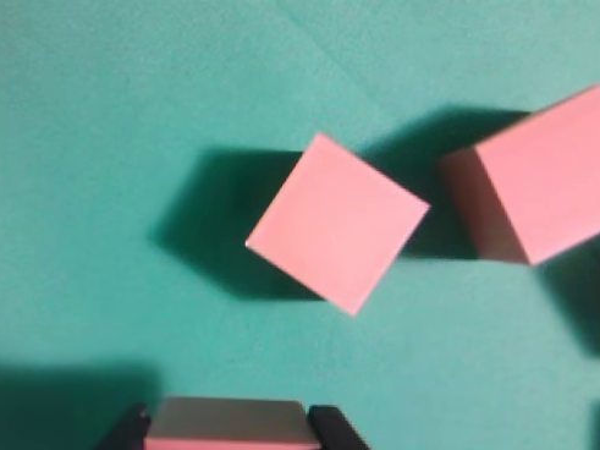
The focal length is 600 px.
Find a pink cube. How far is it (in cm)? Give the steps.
Location: (336, 225)
Endpoints: (299, 280), (373, 169)
Size in the image = √((373 - 299)² + (280 - 169)²) = 133 px
Actual size ≈ 3.0 cm
Depth = focal length · actual size / size in the image = 600 · 3.0 / 133 = 13.5 cm
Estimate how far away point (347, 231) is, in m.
0.14
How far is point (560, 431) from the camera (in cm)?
16.8
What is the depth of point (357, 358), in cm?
16.8
